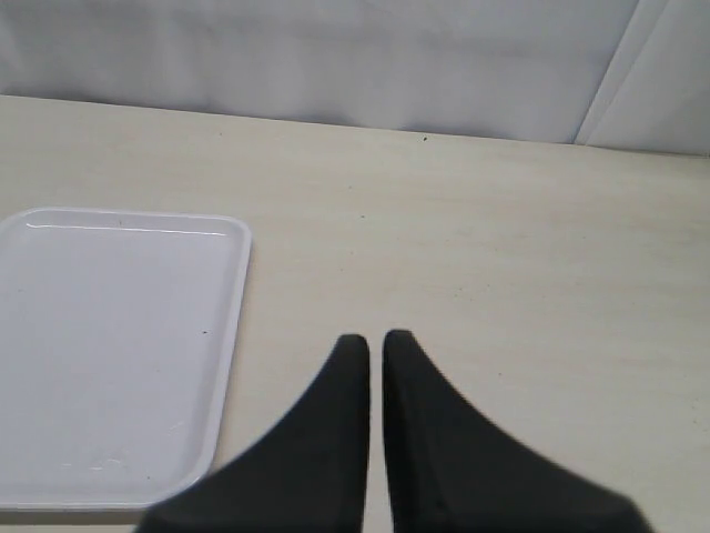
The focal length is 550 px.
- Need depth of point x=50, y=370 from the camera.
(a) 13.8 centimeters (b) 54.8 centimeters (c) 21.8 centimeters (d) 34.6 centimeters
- (d)
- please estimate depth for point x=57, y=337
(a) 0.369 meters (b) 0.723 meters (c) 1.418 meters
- (a)
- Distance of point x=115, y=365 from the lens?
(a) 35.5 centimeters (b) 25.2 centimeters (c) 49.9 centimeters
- (a)
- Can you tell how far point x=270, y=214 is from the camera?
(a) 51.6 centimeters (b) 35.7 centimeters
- (a)
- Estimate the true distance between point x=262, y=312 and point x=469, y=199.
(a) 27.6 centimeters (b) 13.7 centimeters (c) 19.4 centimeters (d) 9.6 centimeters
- (a)
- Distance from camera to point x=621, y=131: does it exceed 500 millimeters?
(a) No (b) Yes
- (b)
